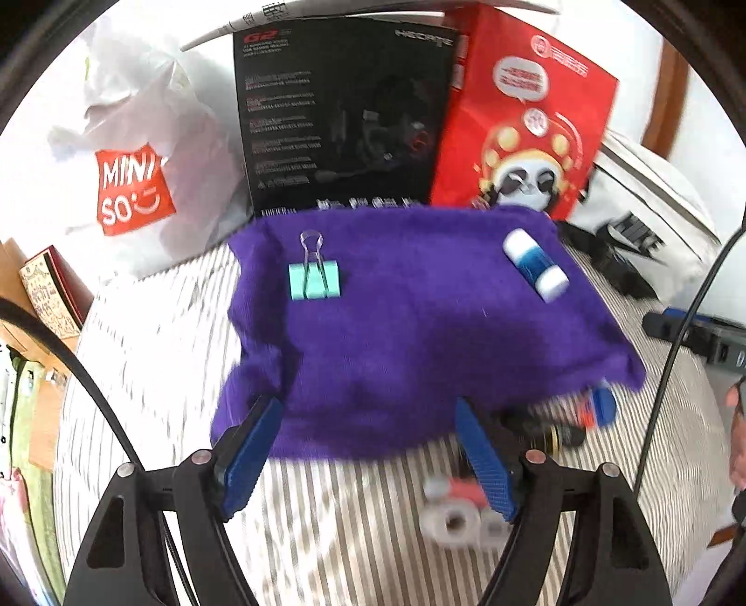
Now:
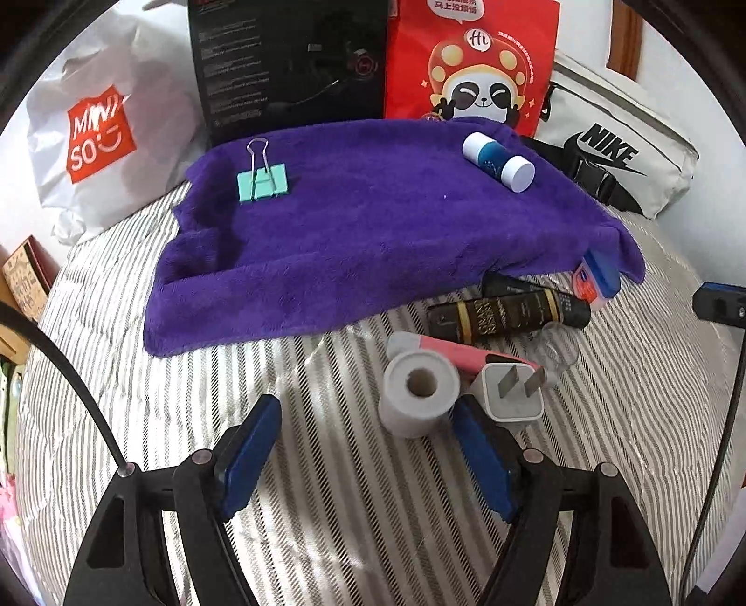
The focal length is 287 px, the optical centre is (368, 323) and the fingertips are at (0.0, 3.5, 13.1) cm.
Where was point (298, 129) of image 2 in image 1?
[348, 211]
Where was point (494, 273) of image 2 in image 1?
[515, 404]
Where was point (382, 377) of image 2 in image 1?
[424, 508]
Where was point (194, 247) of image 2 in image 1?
[259, 373]
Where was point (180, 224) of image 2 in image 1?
[242, 343]
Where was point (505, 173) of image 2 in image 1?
[541, 284]
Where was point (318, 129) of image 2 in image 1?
[369, 215]
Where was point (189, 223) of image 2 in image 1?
[253, 345]
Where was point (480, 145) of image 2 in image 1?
[522, 250]
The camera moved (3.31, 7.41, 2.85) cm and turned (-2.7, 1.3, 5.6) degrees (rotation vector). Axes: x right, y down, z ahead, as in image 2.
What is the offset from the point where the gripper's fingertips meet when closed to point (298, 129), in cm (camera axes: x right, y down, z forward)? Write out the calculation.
Same point in image 1: (348, 211)
Lens distortion: too large to triangulate
Depth by eye ≈ 23.2 cm
Right of the camera ≈ -7.0 cm
Down from the camera ≈ -19.4 cm
From the fingertips = (right, down, depth) - fingertips = (-7.0, -19.4, 23.2) - (0.0, 3.5, 13.1) = (-7.0, -22.9, 10.1) cm
Is that point where the fingertips would close? no
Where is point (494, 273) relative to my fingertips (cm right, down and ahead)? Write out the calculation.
Same point in image 1: (515, 404)
Lens distortion: too large to triangulate
Depth by eye ≈ 15.7 cm
Right of the camera ≈ 7.5 cm
Down from the camera ≈ -3.0 cm
From the fingertips = (right, down, depth) - fingertips = (7.5, -3.0, 15.7) - (0.0, 3.5, 13.1) = (7.5, -6.5, 2.6) cm
Is that point where the fingertips would close? no
